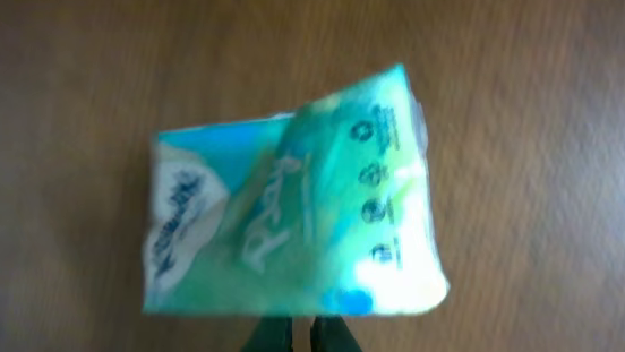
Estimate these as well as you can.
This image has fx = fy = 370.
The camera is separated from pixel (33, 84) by 15.4 centimeters.
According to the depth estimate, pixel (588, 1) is 9.6 centimeters from the camera.
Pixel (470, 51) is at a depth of 10.4 centimeters.
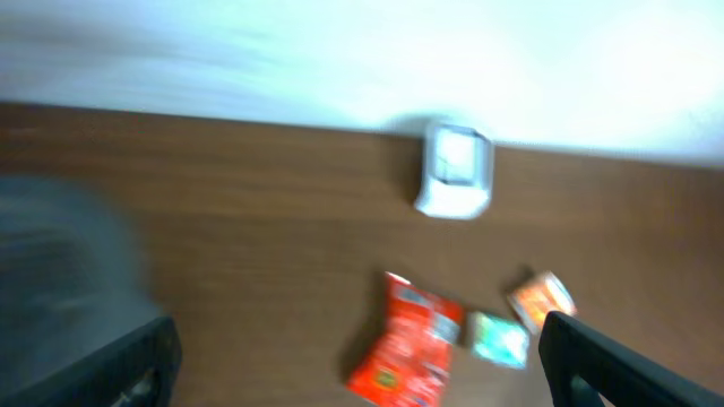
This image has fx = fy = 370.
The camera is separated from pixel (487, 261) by 56.8 centimeters.
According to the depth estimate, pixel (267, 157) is 55.0 centimeters from the camera.
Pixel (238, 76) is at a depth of 47.3 centimeters.
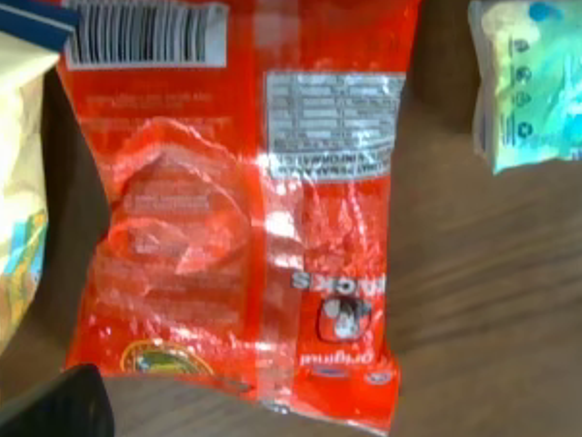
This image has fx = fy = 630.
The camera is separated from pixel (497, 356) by 24.7 centimeters.
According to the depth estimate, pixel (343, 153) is 18.1 centimeters from the camera.
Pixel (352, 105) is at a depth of 17.8 centimeters.
